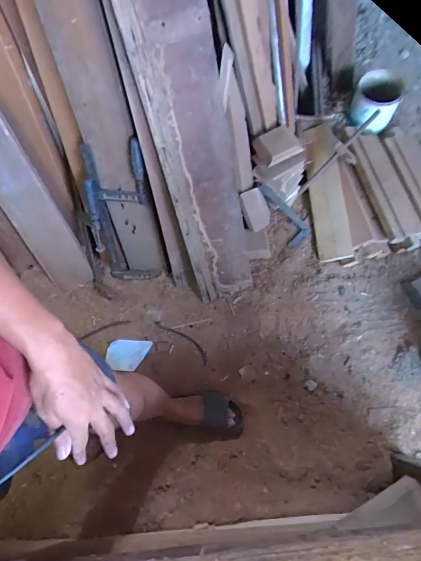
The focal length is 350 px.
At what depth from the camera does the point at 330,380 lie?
1.172m

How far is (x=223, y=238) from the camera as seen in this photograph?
1.098m

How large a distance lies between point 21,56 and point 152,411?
1000 millimetres

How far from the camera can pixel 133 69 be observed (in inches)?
30.74

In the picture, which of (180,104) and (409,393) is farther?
(409,393)

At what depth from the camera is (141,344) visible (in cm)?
123.6

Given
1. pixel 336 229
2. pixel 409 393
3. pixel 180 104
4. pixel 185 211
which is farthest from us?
pixel 336 229

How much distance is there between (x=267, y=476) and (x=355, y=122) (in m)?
1.299

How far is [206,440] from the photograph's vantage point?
1.126 meters

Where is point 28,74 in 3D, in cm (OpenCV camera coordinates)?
(-49.8, -56.2, 96.7)

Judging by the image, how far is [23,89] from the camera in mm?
1004

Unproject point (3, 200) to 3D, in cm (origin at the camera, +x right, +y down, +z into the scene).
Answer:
(-65.4, -25.1, 111.4)

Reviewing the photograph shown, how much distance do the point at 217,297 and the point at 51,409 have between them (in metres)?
0.856

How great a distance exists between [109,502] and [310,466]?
1.983 feet

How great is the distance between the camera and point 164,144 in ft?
2.897

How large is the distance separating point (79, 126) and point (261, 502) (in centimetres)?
118.4

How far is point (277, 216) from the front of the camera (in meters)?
1.332

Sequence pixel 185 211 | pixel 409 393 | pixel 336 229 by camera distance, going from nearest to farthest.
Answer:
pixel 185 211
pixel 409 393
pixel 336 229

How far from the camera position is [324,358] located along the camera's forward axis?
3.947ft

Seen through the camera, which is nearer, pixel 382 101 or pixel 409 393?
pixel 409 393

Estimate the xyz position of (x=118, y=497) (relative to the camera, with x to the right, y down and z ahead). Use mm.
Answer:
(-273, 640, 1042)

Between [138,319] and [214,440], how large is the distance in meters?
0.477
